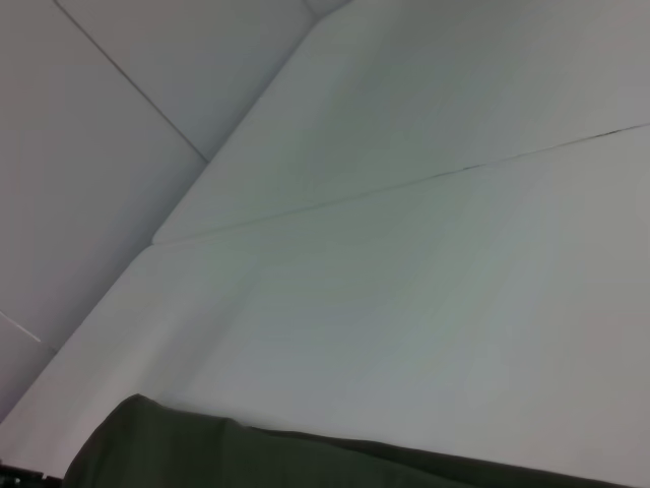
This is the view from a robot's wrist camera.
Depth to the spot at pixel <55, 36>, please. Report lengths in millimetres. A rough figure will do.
916

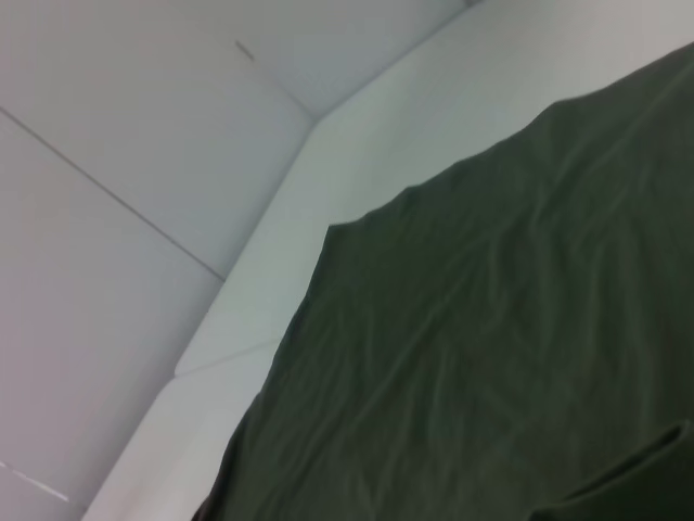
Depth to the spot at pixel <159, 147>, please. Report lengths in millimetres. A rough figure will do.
1074

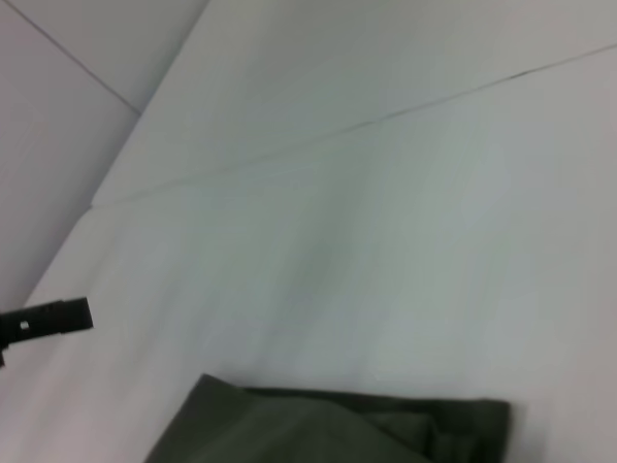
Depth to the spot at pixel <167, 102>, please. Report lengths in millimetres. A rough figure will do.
985

